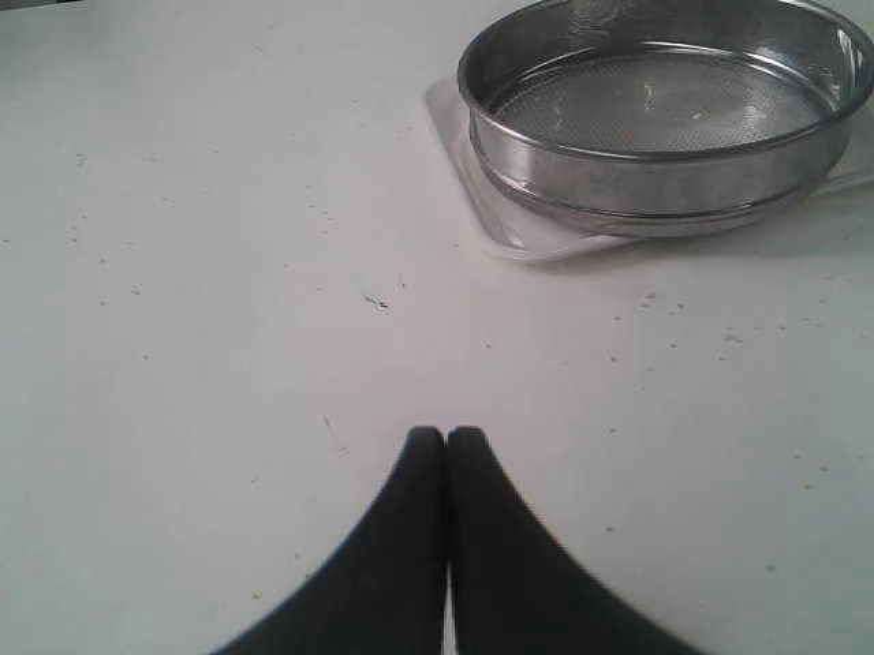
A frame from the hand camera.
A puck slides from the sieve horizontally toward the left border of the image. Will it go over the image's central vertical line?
yes
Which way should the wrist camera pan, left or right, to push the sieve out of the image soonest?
left
